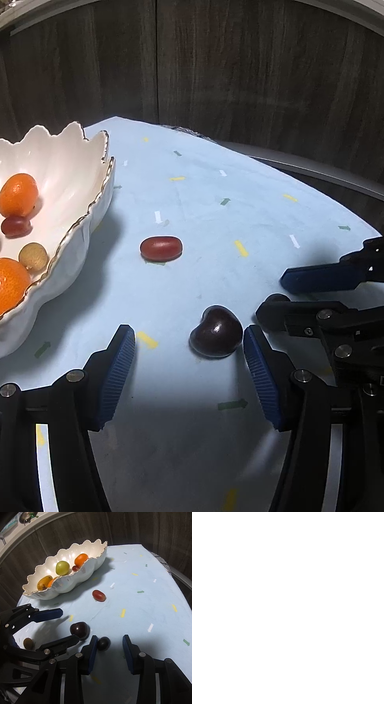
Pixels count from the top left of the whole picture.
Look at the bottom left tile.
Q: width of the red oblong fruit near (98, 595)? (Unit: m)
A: A grasp on the red oblong fruit near (98, 595) requires a jaw opening of about 0.018 m.
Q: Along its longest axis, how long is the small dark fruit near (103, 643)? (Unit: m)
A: At full length, the small dark fruit near (103, 643) measures close to 0.021 m.
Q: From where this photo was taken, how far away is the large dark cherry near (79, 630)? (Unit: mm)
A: The camera sees the large dark cherry near (79, 630) at a depth of 124 mm.
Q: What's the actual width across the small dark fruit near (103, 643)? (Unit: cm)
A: Edge to edge, the small dark fruit near (103, 643) spans 1.5 cm.
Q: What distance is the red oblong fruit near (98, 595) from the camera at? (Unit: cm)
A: The distance between the lens and the red oblong fruit near (98, 595) is 16.4 cm.
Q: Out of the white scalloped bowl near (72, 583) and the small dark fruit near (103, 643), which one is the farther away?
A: Ranking the white scalloped bowl near (72, 583) and the small dark fruit near (103, 643) by depth, the farther comes out as the white scalloped bowl.
